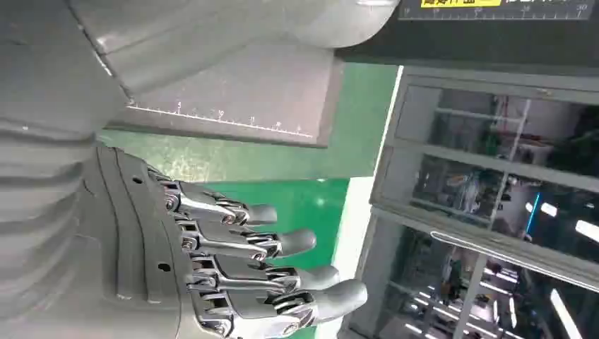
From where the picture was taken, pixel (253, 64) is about 362 millimeters away.
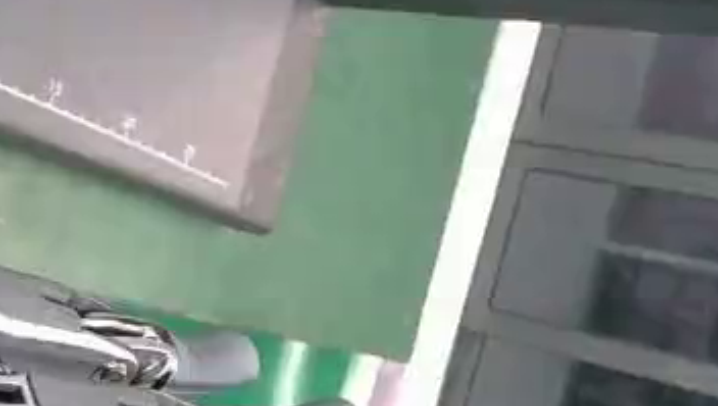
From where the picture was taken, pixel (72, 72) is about 405 millimeters away.
